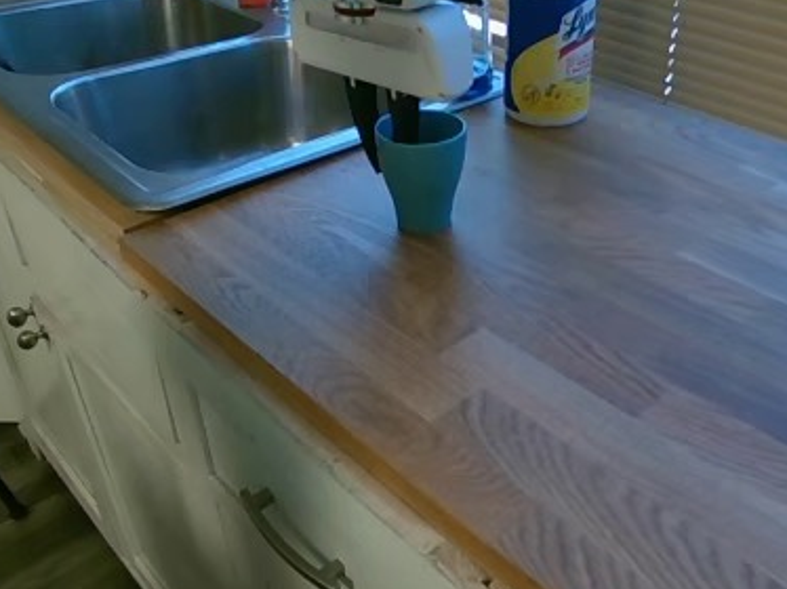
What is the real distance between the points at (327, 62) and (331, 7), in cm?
5.5
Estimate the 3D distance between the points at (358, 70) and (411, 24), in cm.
9.8
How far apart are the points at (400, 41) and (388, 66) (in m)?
0.029
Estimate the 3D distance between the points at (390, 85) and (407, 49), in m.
0.054
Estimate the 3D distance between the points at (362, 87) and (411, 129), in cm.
5.9
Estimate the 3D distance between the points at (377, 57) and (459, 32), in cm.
8.5
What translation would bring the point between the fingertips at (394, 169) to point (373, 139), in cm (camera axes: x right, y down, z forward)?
-1.9, -2.7, -1.0
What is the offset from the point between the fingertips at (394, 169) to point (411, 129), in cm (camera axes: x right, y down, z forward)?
2.0, -3.2, -4.6
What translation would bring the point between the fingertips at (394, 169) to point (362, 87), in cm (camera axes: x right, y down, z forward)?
-2.4, -7.0, -4.0
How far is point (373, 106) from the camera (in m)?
0.766
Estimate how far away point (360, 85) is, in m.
0.749
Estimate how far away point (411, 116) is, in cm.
73.6
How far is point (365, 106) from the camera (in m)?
0.758
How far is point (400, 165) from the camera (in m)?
0.761
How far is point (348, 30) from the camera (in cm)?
72.0
